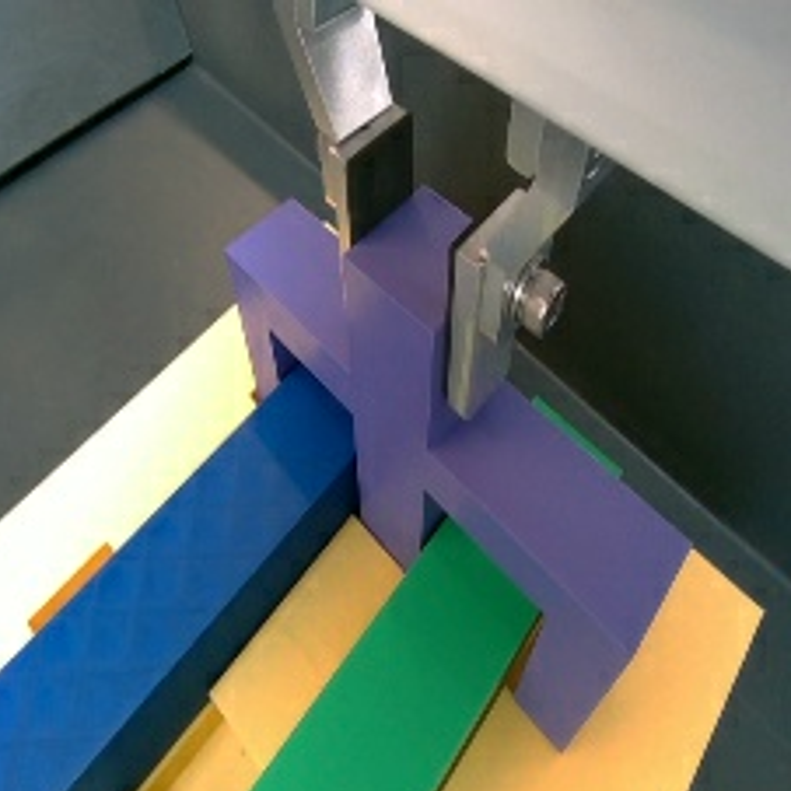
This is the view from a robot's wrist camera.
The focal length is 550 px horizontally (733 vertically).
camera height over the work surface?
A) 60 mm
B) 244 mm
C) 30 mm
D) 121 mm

B) 244 mm

